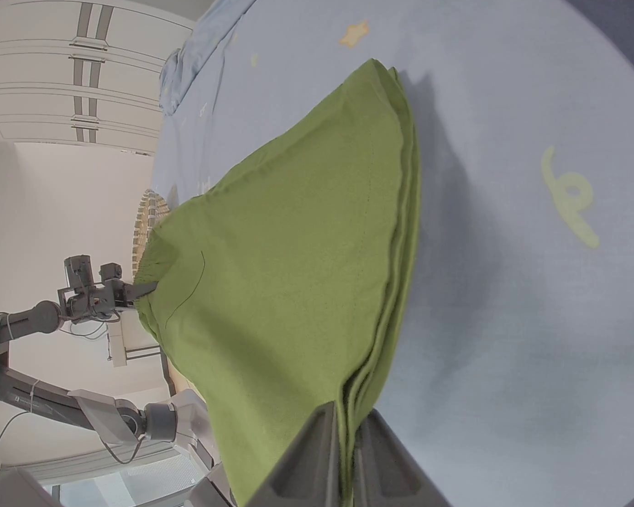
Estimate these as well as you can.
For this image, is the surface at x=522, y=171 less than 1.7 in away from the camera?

no

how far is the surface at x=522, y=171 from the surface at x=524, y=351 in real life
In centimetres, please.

8.8

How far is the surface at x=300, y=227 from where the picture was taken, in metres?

0.177

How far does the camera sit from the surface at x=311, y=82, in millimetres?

214

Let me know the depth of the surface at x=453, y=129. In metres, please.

0.116

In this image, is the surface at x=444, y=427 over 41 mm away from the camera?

yes

